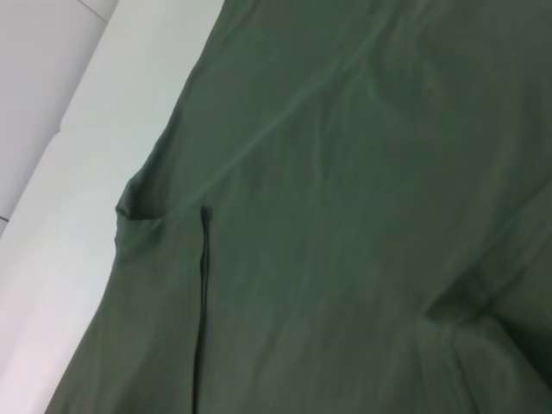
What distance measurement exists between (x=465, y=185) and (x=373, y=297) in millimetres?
79

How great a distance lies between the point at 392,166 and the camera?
32.8 cm

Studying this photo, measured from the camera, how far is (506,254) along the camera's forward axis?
0.830 feet

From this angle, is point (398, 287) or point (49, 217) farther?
point (49, 217)

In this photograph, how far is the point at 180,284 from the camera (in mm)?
422

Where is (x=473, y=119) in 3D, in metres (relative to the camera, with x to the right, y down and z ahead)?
(0.111, -0.051, 0.302)

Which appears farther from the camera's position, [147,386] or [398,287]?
[147,386]

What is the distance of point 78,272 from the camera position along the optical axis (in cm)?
56.9

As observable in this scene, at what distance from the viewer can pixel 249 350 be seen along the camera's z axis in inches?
13.53

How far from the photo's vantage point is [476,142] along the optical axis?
11.55 inches

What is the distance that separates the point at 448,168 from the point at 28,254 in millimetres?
582

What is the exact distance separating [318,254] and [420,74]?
0.14 meters

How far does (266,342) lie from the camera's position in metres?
0.34

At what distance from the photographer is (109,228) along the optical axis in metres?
0.56

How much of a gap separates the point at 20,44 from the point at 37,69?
0.145 ft

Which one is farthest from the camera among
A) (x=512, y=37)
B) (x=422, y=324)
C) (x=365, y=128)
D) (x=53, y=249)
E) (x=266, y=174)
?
(x=53, y=249)

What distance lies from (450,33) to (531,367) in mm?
222

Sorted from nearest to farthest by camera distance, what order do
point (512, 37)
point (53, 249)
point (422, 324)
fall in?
point (422, 324)
point (512, 37)
point (53, 249)

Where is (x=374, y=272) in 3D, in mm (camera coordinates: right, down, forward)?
(54, 36, 301)

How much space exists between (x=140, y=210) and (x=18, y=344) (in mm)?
225

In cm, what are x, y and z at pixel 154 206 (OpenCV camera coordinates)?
(-12.1, -0.2, 50.4)

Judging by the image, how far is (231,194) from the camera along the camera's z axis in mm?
430

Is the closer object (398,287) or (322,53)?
(398,287)
